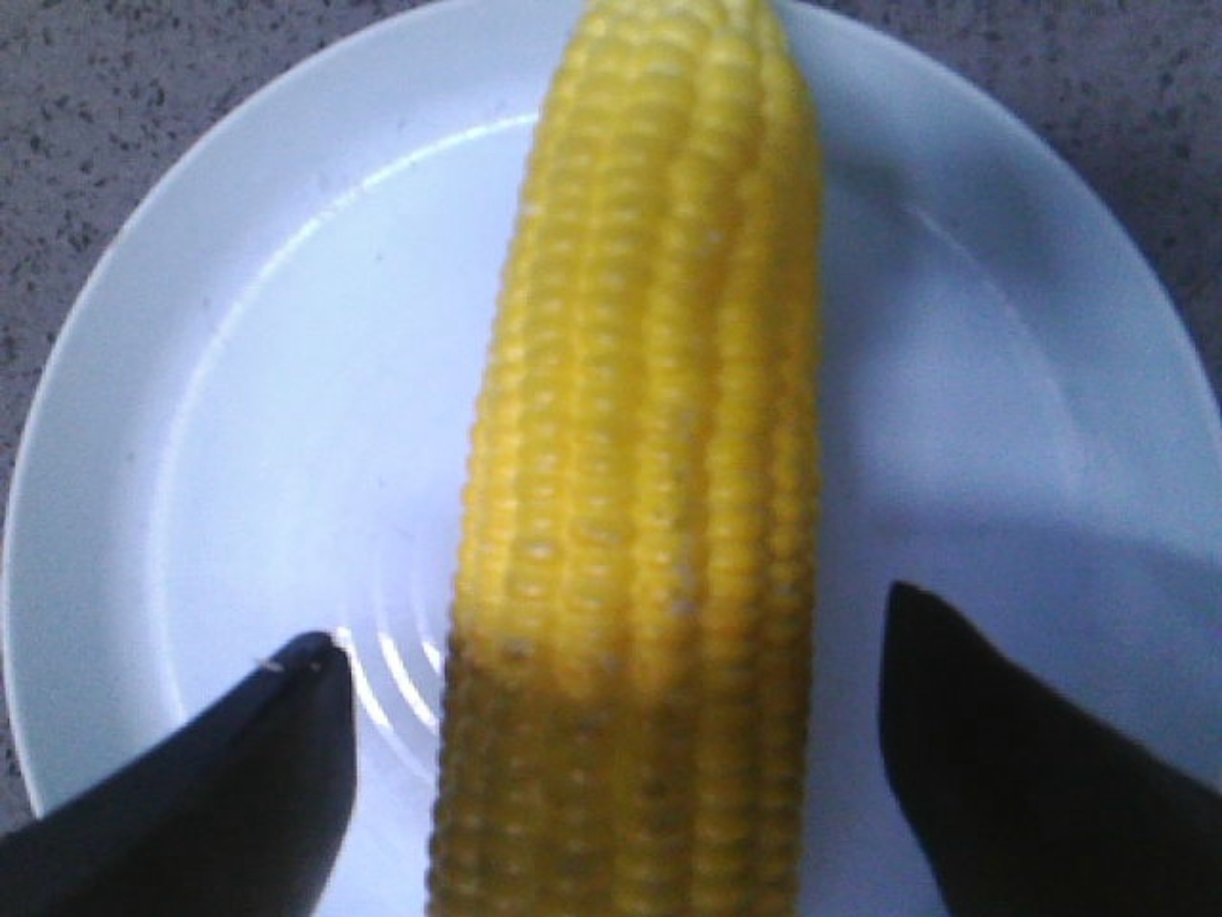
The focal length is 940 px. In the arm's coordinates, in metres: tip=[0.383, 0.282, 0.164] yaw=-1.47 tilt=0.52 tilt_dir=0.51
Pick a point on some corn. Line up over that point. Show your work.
Corn: pixel (640, 480)
Going straight down, the gripper lands at: (628, 694)
Gap right in the image ≈ 0.005 m
Gap up in the image ≈ 0.026 m
Image right, in the arm's axes = (cos(yaw), sin(yaw)) = (cos(-1.47), sin(-1.47)) = (0.101, -0.995)
Image up, in the arm's axes = (-sin(yaw), cos(yaw)) = (0.995, 0.101)
Move = gap right × image right + gap up × image up = 0.005 × (0.101, -0.995) + 0.026 × (0.995, 0.101) = (0.026, -0.002) m
New position = tip + move = (0.383, 0.282) + (0.026, -0.002) = (0.409, 0.280) m
Length of the move = √(0.026² + (-0.002)²) = 0.026 m
Lined up to begin with (within 0.02 m)? 0.026 ≥ 0.02, so no
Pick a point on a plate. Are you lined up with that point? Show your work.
Plate: pixel (231, 440)
Going straight down, the gripper lands at: (628, 694)
Gap right in the image ≈ -0.077 m
Gap up in the image ≈ 0.039 m
Image right, in the arm's axes = (cos(yaw), sin(yaw)) = (cos(-1.47), sin(-1.47)) = (0.101, -0.995)
Image up, in the arm's axes = (-sin(yaw), cos(yaw)) = (0.995, 0.101)
Move = gap right × image right + gap up × image up = -0.077 × (0.101, -0.995) + 0.039 × (0.995, 0.101) = (0.031, 0.081) m
New position = tip + move = (0.383, 0.282) + (0.031, 0.081) = (0.414, 0.363) m
Length of the move = √(0.031² + 0.081²) = 0.087 m
Lined up (within 0.02 m)? 0.087 ≥ 0.02, so no
